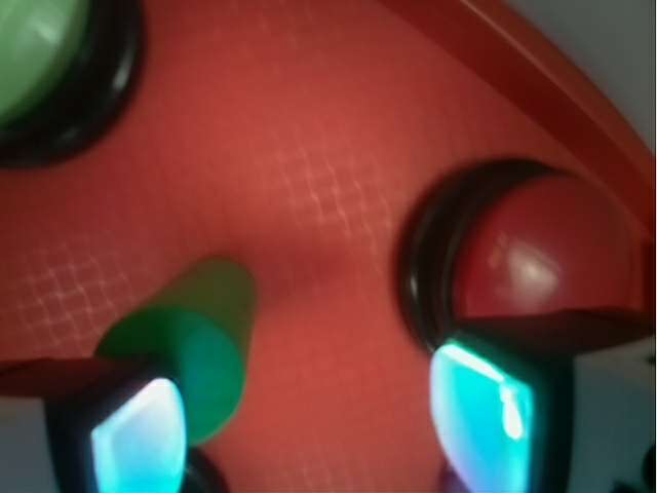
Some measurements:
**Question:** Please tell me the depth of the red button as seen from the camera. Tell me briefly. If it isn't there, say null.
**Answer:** That's 10.1 cm.

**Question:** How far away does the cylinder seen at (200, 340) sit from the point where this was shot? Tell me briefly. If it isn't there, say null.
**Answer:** I'd estimate 6.3 cm.

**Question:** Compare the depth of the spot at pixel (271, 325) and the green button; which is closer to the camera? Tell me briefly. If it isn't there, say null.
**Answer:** The green button is closer.

